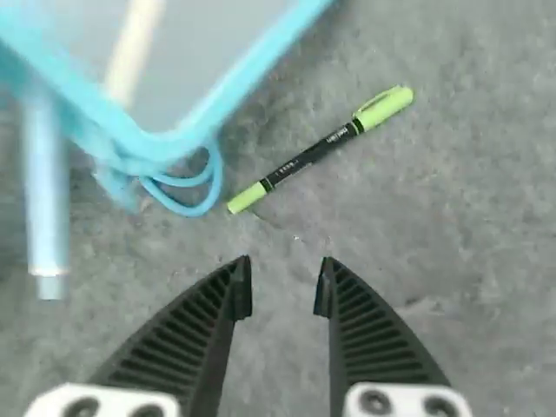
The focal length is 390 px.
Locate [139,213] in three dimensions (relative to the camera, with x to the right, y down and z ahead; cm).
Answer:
(-9.3, 0.3, 24.9)

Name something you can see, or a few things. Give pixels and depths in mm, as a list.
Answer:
- blue pen [43, 200]: 153 mm
- green pen [317, 152]: 255 mm
- loop strap [187, 187]: 252 mm

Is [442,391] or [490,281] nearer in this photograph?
[442,391]

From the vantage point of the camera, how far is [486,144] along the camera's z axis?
0.276 metres

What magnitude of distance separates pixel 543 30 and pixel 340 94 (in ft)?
0.524

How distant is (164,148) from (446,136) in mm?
198

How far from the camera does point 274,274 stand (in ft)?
0.849

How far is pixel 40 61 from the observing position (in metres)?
0.136

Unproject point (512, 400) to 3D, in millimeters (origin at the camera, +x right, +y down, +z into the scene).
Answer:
(162, 137, 280)

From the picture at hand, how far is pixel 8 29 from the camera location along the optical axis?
0.133 metres

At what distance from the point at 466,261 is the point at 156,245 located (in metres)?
0.210

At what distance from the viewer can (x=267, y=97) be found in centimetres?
25.7

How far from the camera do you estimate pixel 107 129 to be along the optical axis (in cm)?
14.9

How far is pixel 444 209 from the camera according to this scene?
27.2cm

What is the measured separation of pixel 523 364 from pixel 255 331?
193 mm

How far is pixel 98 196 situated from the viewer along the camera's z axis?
0.807 feet

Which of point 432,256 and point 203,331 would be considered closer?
point 203,331

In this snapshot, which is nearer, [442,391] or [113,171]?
[442,391]
